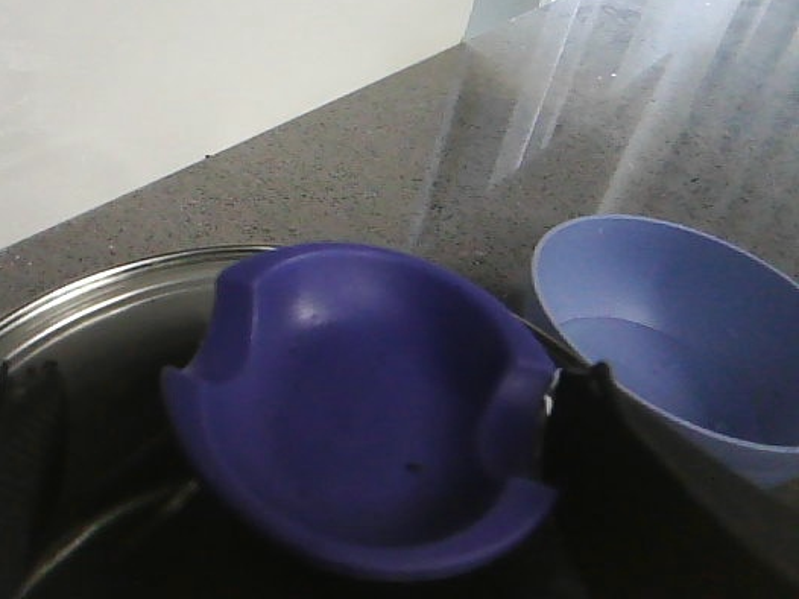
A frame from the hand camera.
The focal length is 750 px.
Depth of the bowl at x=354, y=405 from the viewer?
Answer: 123 mm.
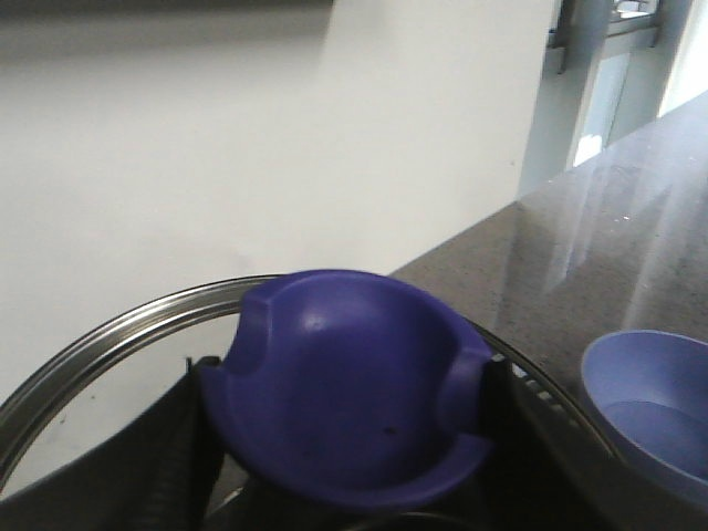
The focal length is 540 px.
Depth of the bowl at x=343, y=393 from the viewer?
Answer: 114 mm.
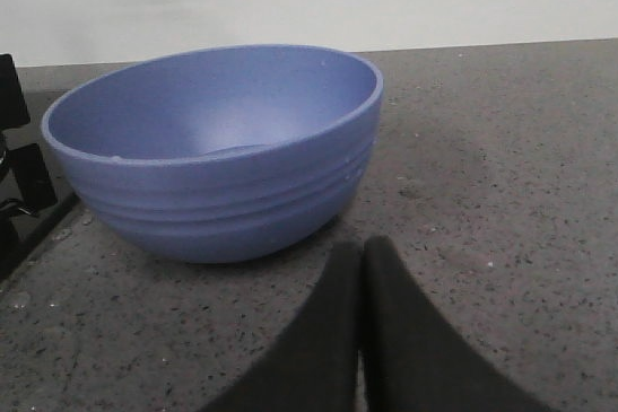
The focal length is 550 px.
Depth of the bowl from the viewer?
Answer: 316 mm.
